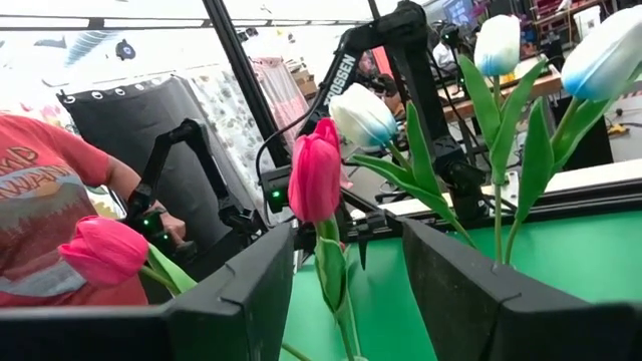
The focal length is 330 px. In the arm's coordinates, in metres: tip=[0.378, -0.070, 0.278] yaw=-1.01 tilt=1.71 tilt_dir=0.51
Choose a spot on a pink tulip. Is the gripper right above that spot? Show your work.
Pink tulip: pixel (105, 251)
Where the gripper would land: below the picture
Error right in the picture ≈ -0.159 m
Error up in the picture ≈ 0.094 m
Picture right, in the arm's axes = (cos(yaw), sin(yaw)) = (cos(-1.01), sin(-1.01)) = (0.532, -0.847)
Picture up, in the arm's axes = (-sin(yaw), cos(yaw)) = (0.847, 0.532)
Move = error right × picture right + error up × picture up = -0.159 × (0.532, -0.847) + 0.094 × (0.847, 0.532) = (-0.005, 0.185) m
New position = tip + move = (0.378, -0.070) + (-0.005, 0.185) = (0.373, 0.115) m
Distance to move = √((-0.005)² + 0.185²) = 0.185 m
Lined up (within 0.02 m)? 0.185 ≥ 0.02, so no
